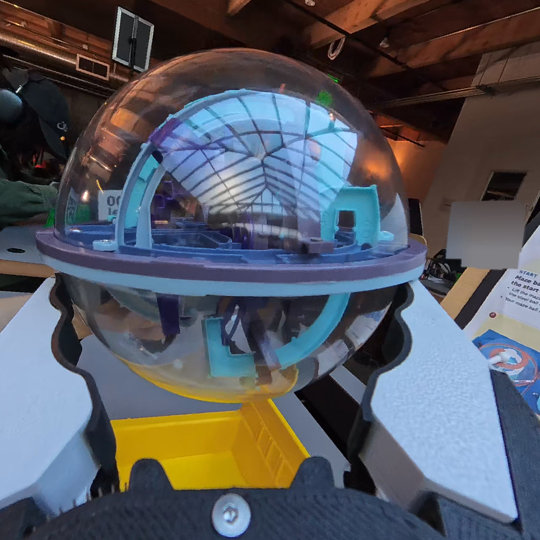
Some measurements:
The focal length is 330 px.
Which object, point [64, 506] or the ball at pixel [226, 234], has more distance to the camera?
The ball at pixel [226, 234]
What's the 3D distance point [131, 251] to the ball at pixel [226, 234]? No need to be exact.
3 cm
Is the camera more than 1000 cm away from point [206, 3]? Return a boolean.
False
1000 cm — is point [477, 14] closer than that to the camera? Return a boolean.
True
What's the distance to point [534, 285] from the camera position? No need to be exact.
37 cm
